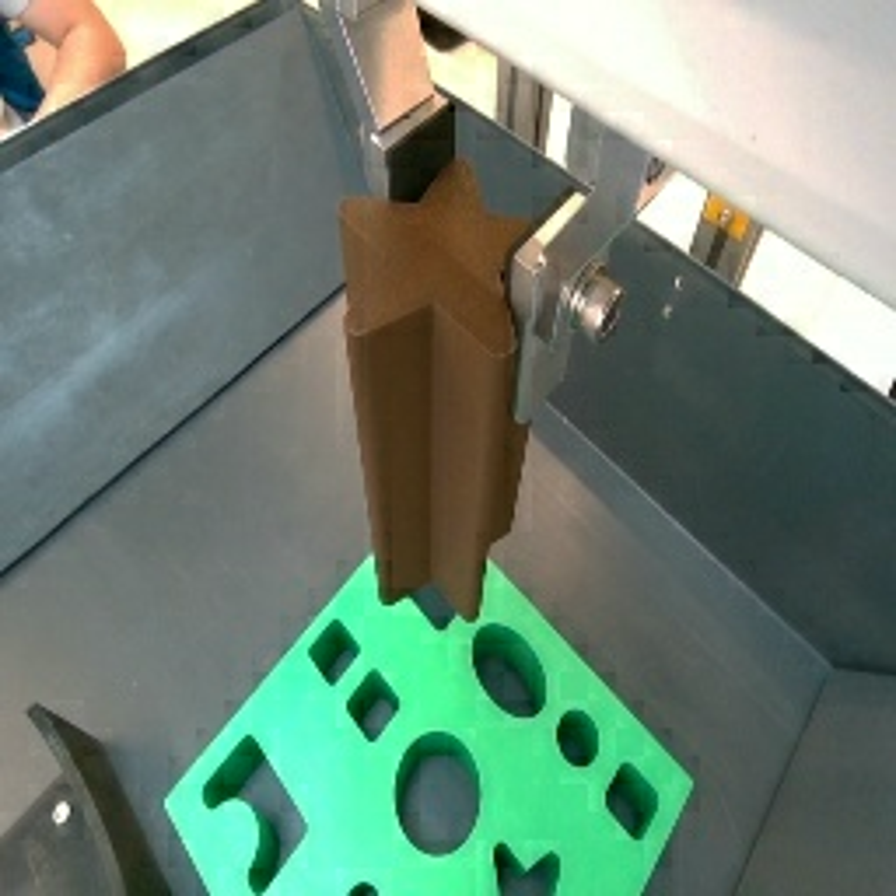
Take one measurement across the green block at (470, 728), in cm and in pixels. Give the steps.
Real size ≈ 26.7 cm
Edge pixels: (225, 728), (645, 728)
Apparent size = 645 - 225 = 420 px
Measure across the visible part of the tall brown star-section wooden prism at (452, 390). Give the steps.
Real size ≈ 3.5 cm
Edge pixels: (354, 396), (511, 387)
Apparent size = √((511 - 354)² + (396 - 387)²) = 157 px
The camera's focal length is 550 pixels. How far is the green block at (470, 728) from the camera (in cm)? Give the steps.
Distance from the camera = focal length × real size / apparent size = 550 × 26.7 / 420 = 35.0 cm
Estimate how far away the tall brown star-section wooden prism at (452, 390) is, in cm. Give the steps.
Distance from the camera = focal length × real size / apparent size = 550 × 3.5 / 157 = 12.3 cm
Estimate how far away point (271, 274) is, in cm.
53.5
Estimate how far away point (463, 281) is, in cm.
11.7
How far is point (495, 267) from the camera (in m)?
0.119
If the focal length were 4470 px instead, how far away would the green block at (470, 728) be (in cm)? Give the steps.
Distance from the camera = focal length × real size / apparent size = 4470 × 26.7 / 420 = 284.2 cm
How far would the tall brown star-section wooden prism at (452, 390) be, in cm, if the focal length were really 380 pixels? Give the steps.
Distance from the camera = focal length × real size / apparent size = 380 × 3.5 / 157 = 8.5 cm
